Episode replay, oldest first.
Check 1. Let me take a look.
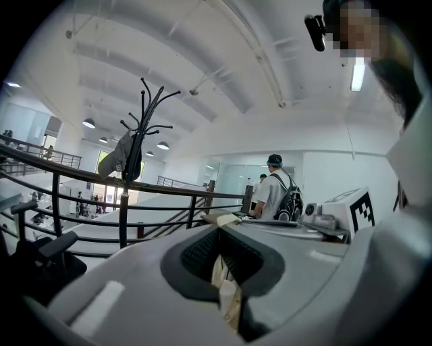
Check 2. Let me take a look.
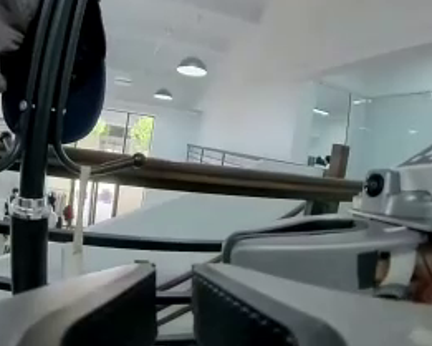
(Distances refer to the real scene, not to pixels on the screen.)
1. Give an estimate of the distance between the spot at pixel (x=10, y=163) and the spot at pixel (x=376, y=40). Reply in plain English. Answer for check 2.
Roughly 3.06 m.
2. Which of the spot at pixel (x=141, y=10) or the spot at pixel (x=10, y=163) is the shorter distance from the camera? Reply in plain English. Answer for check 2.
The closer one is the spot at pixel (x=10, y=163).
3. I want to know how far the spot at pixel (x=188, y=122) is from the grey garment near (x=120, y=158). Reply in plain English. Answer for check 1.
Around 4.47 m.
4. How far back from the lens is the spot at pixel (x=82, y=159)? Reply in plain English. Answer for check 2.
It's roughly 0.54 m from the lens.
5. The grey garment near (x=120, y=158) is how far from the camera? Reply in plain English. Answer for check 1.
Somewhere near 0.39 m.
